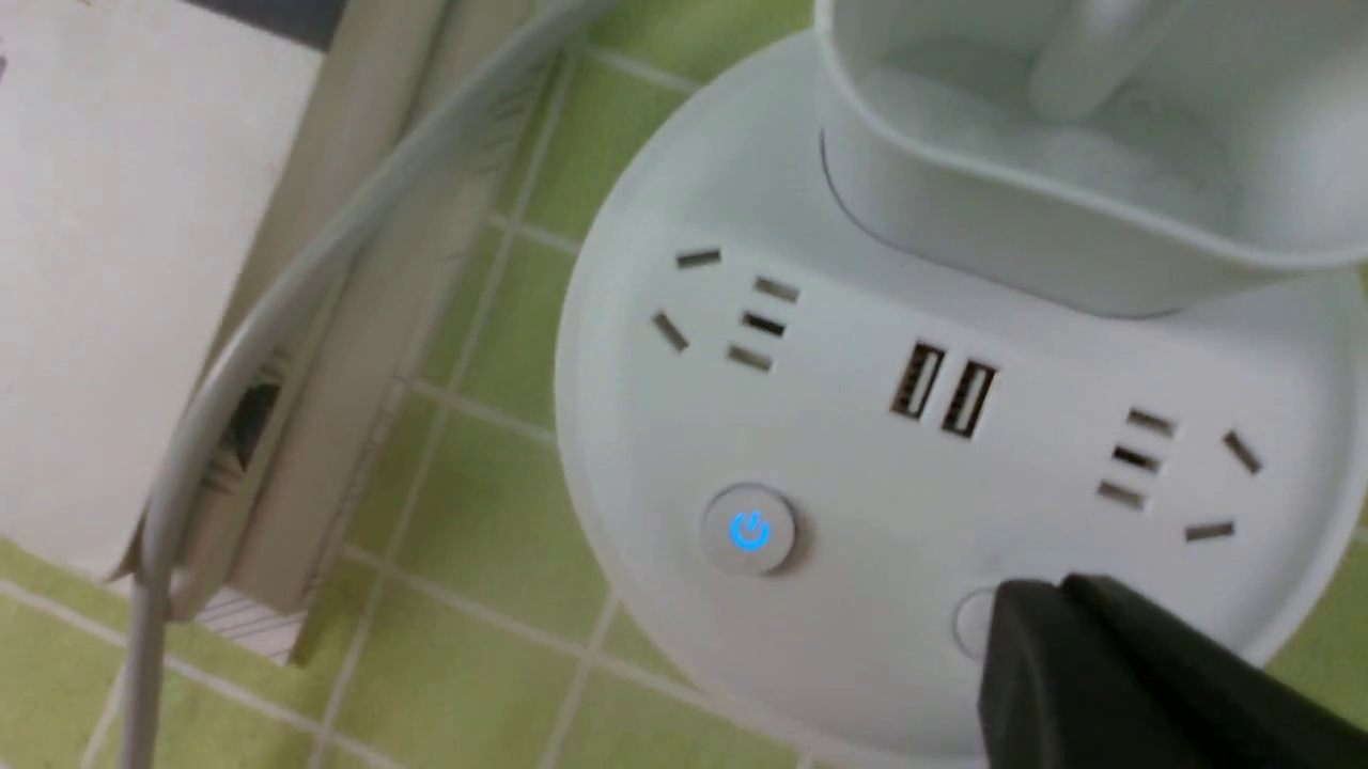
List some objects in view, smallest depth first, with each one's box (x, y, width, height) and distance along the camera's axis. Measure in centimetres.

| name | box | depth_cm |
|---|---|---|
| white round power strip | [557, 35, 811, 733] | 16.1 |
| white cable | [119, 0, 500, 769] | 17.1 |
| white cardboard box | [0, 0, 323, 576] | 17.2 |

